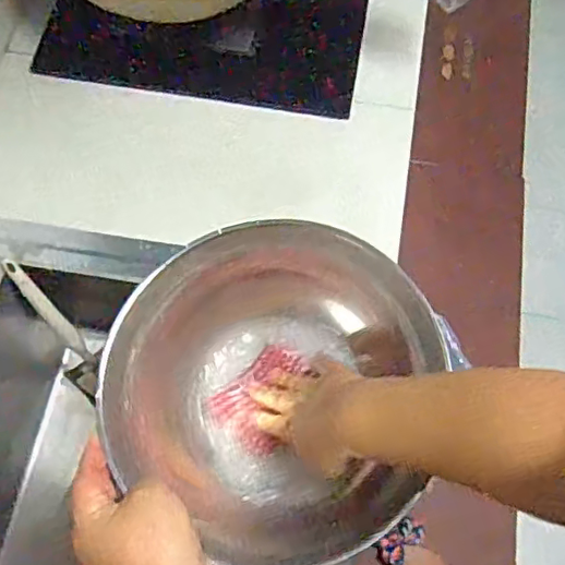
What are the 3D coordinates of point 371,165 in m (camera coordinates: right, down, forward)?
(0.114, -0.149, 0.780)

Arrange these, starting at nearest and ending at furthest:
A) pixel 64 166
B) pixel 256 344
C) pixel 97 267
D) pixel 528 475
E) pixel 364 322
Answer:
1. pixel 528 475
2. pixel 364 322
3. pixel 256 344
4. pixel 97 267
5. pixel 64 166

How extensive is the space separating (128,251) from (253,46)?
31.9 cm

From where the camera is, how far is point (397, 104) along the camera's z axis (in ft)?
2.629

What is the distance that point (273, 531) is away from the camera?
1.953ft

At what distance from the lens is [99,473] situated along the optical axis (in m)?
0.485

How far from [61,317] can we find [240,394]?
26.6cm

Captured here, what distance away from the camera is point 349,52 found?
0.798 metres

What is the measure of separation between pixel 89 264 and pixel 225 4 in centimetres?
33.7

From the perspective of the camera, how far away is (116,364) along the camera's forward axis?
0.536m

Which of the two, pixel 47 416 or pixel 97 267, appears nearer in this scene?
pixel 97 267

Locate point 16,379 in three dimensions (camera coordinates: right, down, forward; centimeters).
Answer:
(-34.0, 12.5, 84.6)

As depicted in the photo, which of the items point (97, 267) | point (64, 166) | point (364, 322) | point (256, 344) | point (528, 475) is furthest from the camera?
point (64, 166)

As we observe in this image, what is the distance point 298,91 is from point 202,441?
0.467 m

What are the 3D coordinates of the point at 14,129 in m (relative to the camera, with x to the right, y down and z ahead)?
(-0.324, -0.188, 0.795)

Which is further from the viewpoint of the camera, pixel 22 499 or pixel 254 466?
pixel 22 499

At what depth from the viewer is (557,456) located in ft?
1.093

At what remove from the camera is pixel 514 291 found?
1.526 meters

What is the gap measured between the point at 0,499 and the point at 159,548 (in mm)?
451

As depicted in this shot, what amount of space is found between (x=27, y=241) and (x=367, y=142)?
419 millimetres

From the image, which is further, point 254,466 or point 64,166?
point 64,166

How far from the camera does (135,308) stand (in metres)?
0.549

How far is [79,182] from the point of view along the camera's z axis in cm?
83.4
